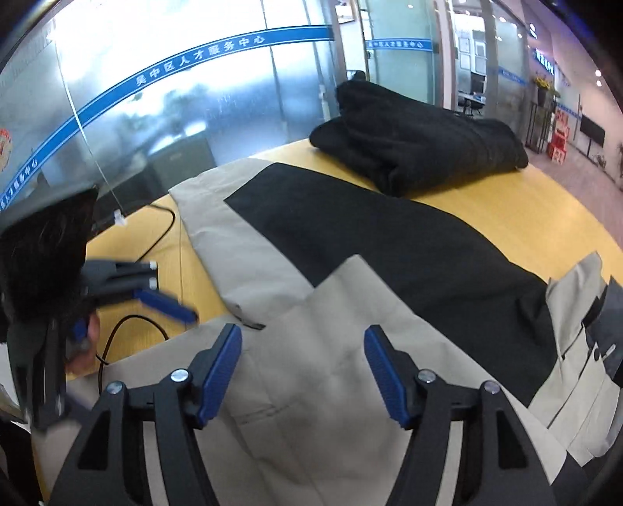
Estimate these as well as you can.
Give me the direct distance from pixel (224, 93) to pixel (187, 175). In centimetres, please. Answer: I get 51.7 cm.
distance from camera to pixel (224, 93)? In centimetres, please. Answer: The camera is 95.7 cm from pixel (224, 93).
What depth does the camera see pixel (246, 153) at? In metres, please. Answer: It's about 1.249 m away.
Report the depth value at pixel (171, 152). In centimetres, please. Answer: I'd estimate 106.6 cm.
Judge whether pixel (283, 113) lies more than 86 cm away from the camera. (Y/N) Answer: Y
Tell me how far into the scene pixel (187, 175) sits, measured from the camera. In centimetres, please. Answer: Close to 119.6 cm.
